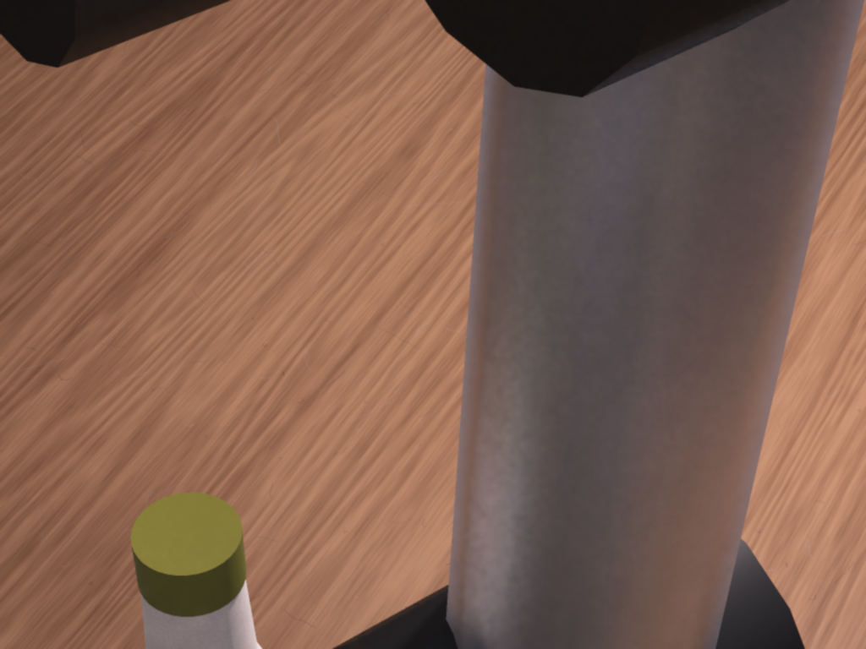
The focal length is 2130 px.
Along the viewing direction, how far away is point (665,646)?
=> The distance between the lens and point (665,646) is 23.0 inches.
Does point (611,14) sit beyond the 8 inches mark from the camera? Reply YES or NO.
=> YES.
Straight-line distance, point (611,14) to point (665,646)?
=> Point (611,14) and point (665,646) sit about 9.7 inches from each other.
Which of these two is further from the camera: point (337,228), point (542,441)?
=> Of the pair point (337,228) and point (542,441), the one farther out is point (337,228).
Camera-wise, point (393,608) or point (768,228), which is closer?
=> When point (393,608) and point (768,228) are compared by distance to the camera, the closer is point (768,228).
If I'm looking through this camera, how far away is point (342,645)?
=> The camera depth at point (342,645) is 25.6 inches.
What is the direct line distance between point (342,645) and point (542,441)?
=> The real-world distance between point (342,645) and point (542,441) is approximately 6.0 inches.
